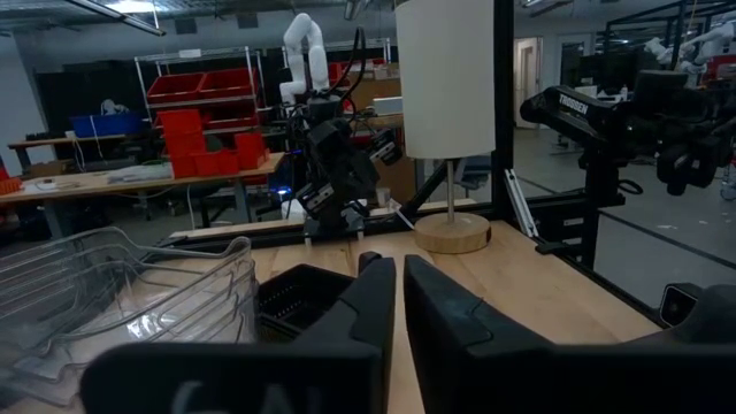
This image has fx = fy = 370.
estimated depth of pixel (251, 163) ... 2.47 metres
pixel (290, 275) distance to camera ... 0.56 metres
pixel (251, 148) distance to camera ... 2.47 metres
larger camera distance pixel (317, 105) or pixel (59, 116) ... Pixel (59, 116)
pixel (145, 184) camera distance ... 2.16 metres
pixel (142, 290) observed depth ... 0.62 metres
